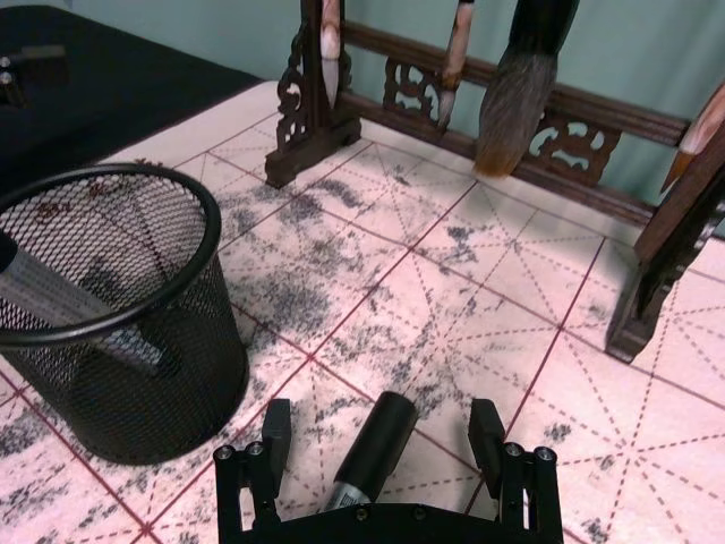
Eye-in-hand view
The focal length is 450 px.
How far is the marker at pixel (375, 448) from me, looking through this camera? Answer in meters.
0.185 meters from the camera.
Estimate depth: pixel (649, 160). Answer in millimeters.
311 millimeters or so.
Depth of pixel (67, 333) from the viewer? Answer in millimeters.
It's roughly 122 millimeters from the lens.
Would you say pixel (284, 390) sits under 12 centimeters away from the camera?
No.
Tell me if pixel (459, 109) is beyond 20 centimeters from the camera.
Yes.
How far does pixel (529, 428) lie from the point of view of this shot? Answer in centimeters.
I'd say 20.8 centimeters.
